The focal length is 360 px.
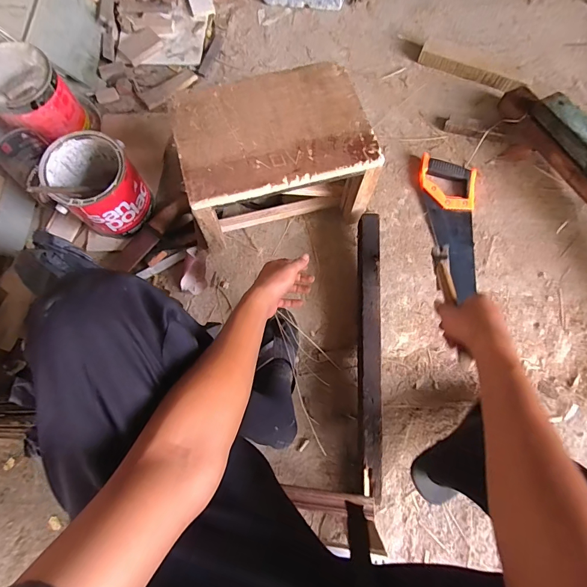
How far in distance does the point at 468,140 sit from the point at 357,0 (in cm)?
49.9

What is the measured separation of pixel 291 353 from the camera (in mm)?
688

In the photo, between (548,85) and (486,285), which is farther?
(548,85)

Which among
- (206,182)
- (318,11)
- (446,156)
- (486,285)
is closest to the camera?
(206,182)

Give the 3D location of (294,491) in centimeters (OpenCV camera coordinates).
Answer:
(0.2, 34.4, 62.2)

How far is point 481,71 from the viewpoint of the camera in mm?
872

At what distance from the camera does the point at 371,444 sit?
0.655 metres

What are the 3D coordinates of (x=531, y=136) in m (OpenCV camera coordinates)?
(0.537, -0.353, 0.808)

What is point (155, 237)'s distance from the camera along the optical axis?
76.3 cm

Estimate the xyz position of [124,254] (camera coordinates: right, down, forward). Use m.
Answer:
(-0.355, -0.081, 0.752)

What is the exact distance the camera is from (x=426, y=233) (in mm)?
788

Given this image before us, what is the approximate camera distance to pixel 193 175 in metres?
0.569

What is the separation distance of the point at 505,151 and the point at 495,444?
76.0cm

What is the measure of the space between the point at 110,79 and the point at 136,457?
3.121ft

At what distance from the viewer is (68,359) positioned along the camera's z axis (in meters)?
0.312

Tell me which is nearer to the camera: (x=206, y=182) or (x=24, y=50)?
(x=206, y=182)

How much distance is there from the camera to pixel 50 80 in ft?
2.397

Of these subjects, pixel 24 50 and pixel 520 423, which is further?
pixel 24 50

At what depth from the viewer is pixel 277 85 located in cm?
62.6

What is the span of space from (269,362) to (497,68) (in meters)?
0.881

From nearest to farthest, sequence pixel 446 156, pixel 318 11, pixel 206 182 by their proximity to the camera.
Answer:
1. pixel 206 182
2. pixel 446 156
3. pixel 318 11

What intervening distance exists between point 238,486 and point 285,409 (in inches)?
9.64

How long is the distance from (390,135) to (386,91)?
0.124m
